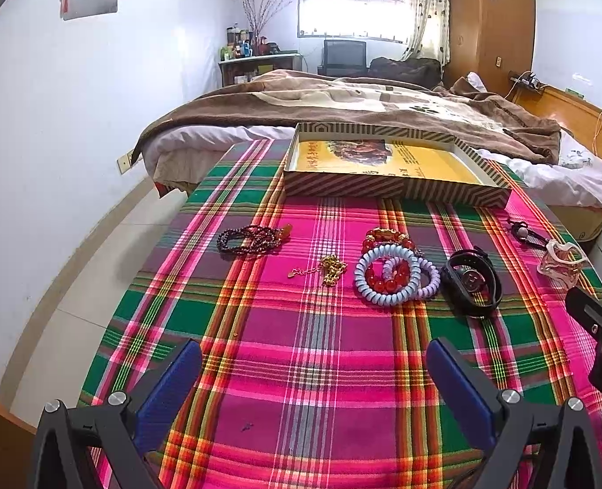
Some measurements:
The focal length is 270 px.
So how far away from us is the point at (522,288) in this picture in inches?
Roughly 8.1 inches.
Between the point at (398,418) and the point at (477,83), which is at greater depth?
The point at (477,83).
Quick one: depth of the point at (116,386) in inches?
Roughly 5.9 inches.
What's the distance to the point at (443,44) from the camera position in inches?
Roughly 73.2 inches.
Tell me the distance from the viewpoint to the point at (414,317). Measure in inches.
Roughly 7.7 inches.
